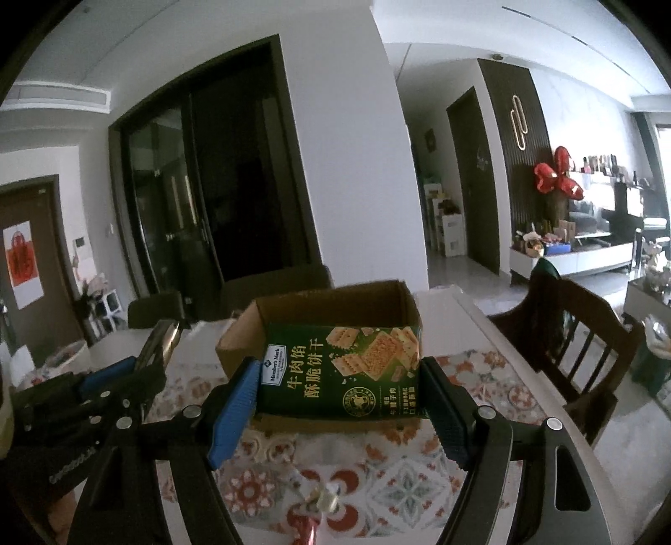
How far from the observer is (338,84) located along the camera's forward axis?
1.092 m

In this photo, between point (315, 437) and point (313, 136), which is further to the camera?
point (313, 136)

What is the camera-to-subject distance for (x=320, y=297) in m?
0.383

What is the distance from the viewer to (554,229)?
5.866ft

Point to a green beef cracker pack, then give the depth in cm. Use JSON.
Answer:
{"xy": [342, 371], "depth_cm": 10.6}

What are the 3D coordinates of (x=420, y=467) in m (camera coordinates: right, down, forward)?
(0.089, 0.198, 0.227)

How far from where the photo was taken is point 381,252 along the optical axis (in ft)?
4.666

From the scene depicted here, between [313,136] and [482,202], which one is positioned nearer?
[313,136]

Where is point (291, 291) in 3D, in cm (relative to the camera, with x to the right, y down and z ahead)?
(-14.3, 0.8, 75.3)

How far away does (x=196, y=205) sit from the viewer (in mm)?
1469

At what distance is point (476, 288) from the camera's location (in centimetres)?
229.1

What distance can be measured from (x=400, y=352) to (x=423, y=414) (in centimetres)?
3.0

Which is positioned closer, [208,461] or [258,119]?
[208,461]

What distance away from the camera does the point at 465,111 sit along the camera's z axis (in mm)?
2205

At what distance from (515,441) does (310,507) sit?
250mm

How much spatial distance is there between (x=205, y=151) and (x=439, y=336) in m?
1.726

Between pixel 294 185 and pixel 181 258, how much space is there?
100.5 cm

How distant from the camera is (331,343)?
4.54 inches
